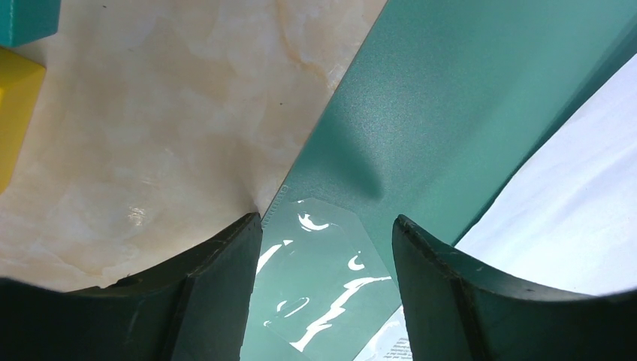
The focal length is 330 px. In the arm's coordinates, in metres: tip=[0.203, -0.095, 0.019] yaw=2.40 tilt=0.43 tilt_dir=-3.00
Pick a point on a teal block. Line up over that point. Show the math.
Teal block: at (29, 16)
Where the gripper would land: (317, 209)
Offset right in the image: about -0.079 m
Offset up in the image: about 0.088 m
Image right, in the arm's axes = (cos(yaw), sin(yaw)) = (cos(2.40), sin(2.40)) = (-0.737, 0.675)
Image up, in the arm's axes = (-sin(yaw), cos(yaw)) = (-0.675, -0.737)
Move = offset right * image right + offset up * image up = -0.079 * (-0.737, 0.675) + 0.088 * (-0.675, -0.737) = (-0.001, -0.118) m
Goal = tip + move = (0.203, -0.095) + (-0.001, -0.118) = (0.202, -0.213) m
Length of the move = sqrt((-0.001)^2 + (-0.118)^2) = 0.118 m
Lined up before moving (within 0.02 m)? 0.118 >= 0.02, so no
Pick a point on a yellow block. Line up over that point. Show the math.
Yellow block: at (20, 71)
Where the gripper would land: (317, 209)
Offset right in the image: about -0.089 m
Offset up in the image: about 0.073 m
Image right, in the arm's axes = (cos(yaw), sin(yaw)) = (cos(2.40), sin(2.40)) = (-0.737, 0.675)
Image up, in the arm's axes = (-sin(yaw), cos(yaw)) = (-0.675, -0.737)
Move = offset right * image right + offset up * image up = -0.089 * (-0.737, 0.675) + 0.073 * (-0.675, -0.737) = (0.016, -0.114) m
Goal = tip + move = (0.203, -0.095) + (0.016, -0.114) = (0.219, -0.209) m
Length of the move = sqrt(0.016^2 + (-0.114)^2) = 0.115 m
Lined up before moving (within 0.02 m)? 0.115 >= 0.02, so no
